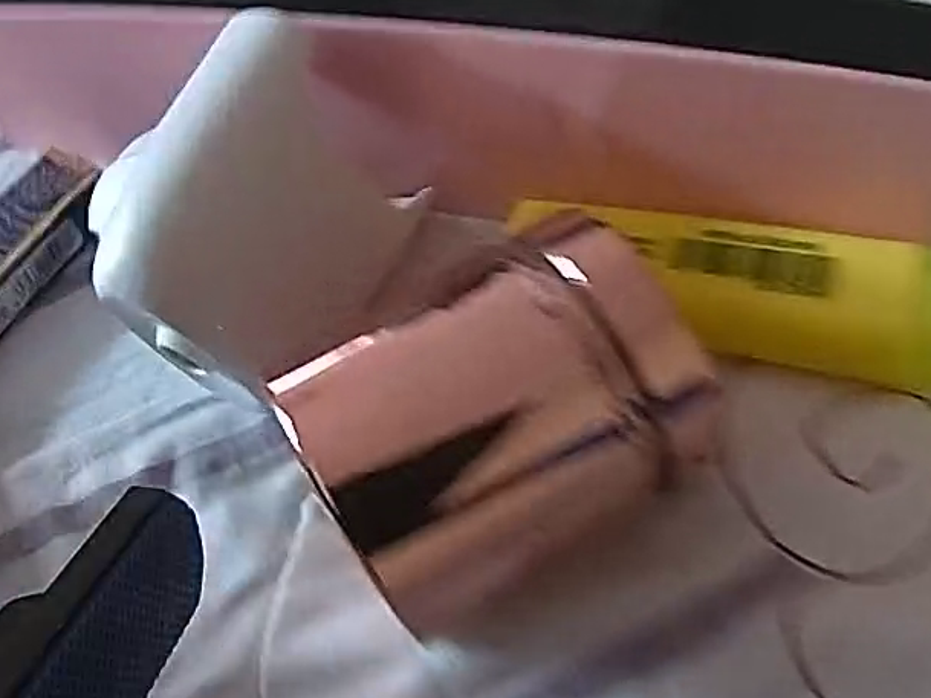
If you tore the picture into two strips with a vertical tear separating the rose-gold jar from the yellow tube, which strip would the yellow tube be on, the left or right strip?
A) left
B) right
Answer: B) right
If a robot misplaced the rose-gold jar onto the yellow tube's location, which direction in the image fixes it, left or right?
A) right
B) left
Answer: B) left
